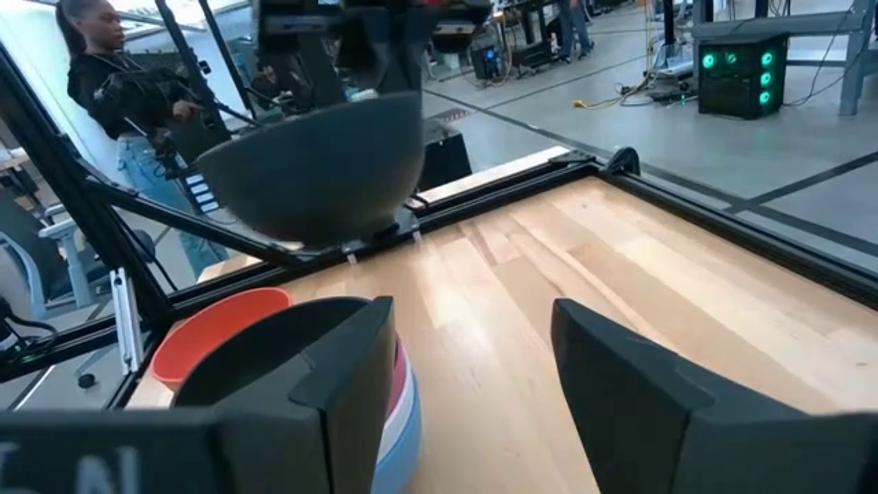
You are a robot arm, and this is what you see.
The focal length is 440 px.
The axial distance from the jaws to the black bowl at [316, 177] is 0.137 m.
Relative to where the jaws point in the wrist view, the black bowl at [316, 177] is 0.007 m up.
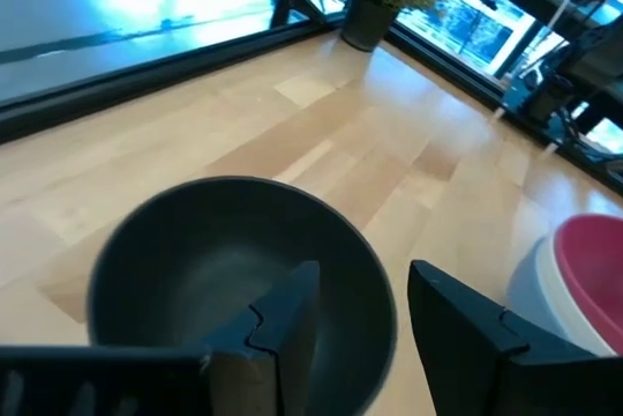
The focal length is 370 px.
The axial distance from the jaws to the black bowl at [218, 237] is 0.123 m.
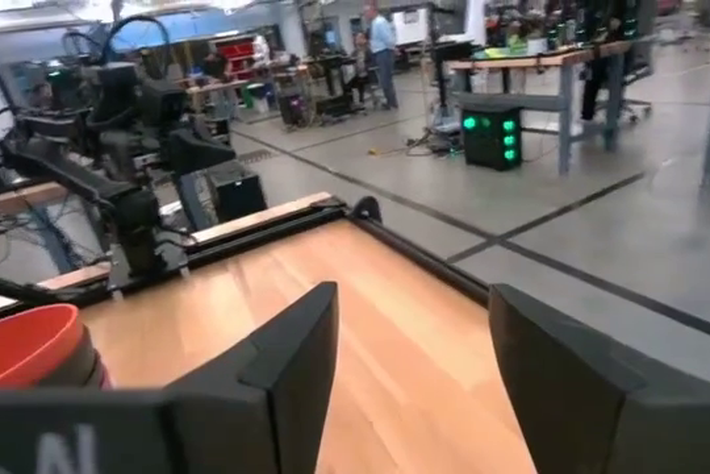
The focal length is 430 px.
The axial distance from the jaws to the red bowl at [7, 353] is 0.189 m.
